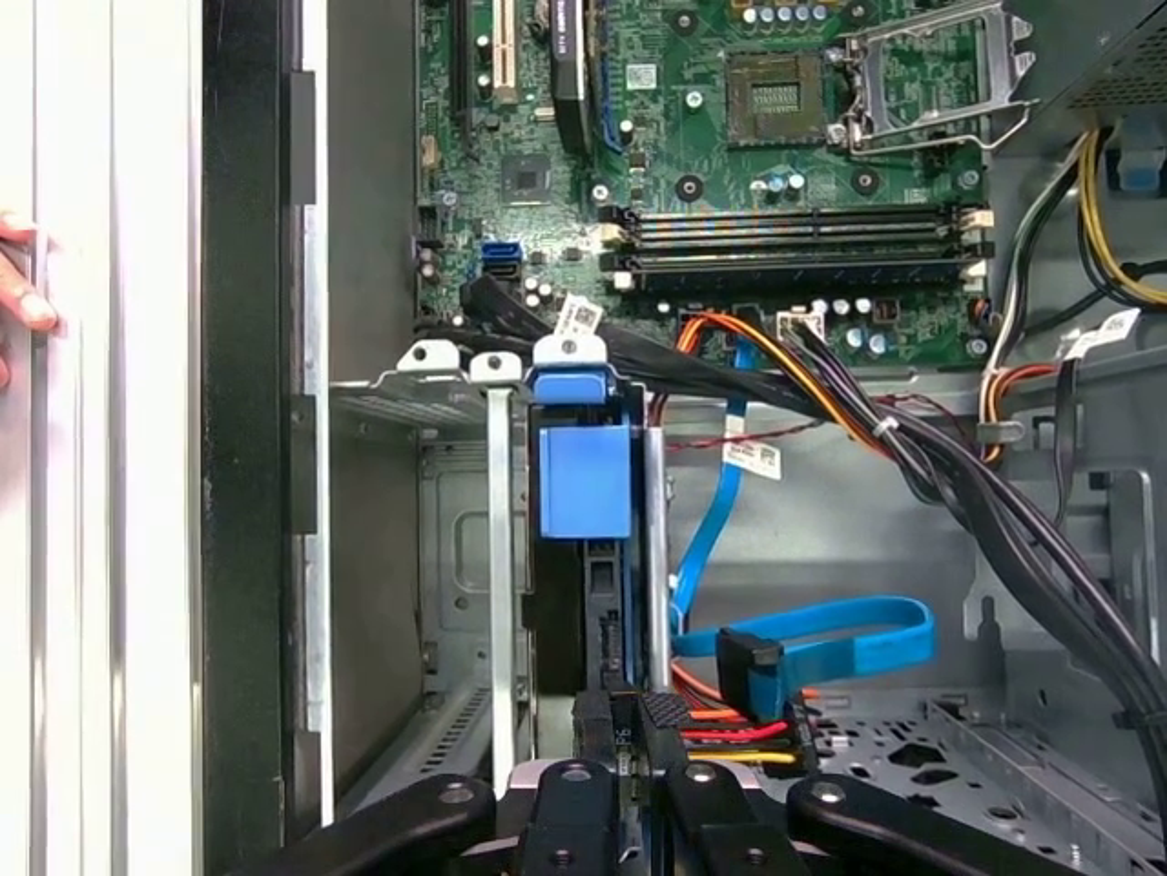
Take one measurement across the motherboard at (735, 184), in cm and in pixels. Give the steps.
Actual size ≈ 24.6 cm
Opposite edges: (420, 184), (983, 184)
Apparent size = 983 − 420 = 563 px
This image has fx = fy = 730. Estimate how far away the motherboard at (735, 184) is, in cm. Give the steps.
Distance from the camera = focal length × actual size ÷ apparent size = 730 × 24.6 ÷ 563 = 31.9 cm
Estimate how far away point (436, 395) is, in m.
0.196
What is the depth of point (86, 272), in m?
0.353
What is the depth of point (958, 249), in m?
0.293
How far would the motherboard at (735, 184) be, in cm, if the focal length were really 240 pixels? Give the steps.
Distance from the camera = focal length × actual size ÷ apparent size = 240 × 24.6 ÷ 563 = 10.5 cm
